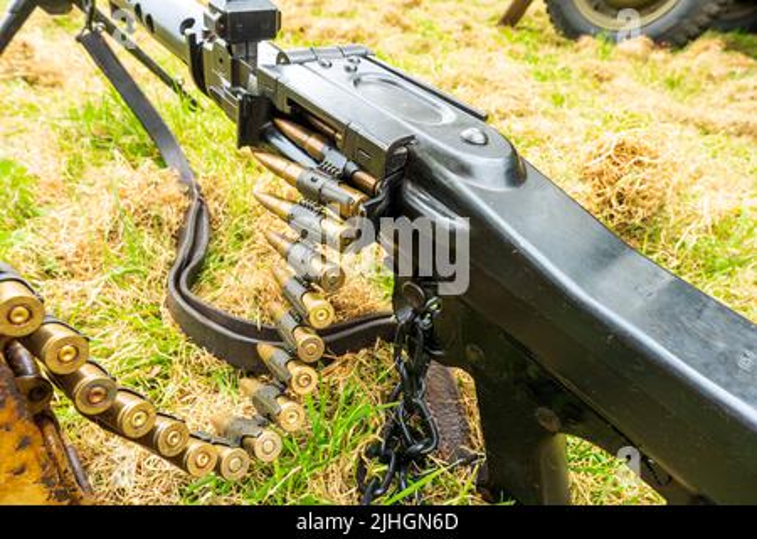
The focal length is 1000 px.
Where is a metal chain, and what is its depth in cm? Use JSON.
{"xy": [407, 411], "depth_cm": 66.9}
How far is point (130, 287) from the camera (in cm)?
84.9
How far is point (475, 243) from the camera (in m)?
0.570
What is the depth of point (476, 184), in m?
0.574
